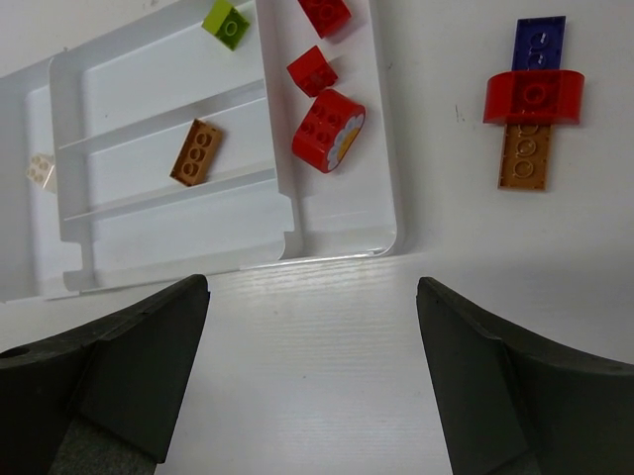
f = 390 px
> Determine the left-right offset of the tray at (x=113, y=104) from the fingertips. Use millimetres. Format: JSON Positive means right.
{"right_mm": -237}
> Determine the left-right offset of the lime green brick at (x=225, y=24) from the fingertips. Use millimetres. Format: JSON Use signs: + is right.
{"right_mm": -90}
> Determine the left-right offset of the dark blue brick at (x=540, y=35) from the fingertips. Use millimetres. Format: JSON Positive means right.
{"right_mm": 162}
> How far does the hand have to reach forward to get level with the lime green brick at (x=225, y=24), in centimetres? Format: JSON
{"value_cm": 29.8}
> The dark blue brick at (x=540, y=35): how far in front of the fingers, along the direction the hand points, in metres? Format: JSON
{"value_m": 0.214}
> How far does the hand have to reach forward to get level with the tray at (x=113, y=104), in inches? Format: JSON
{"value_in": 12.2}
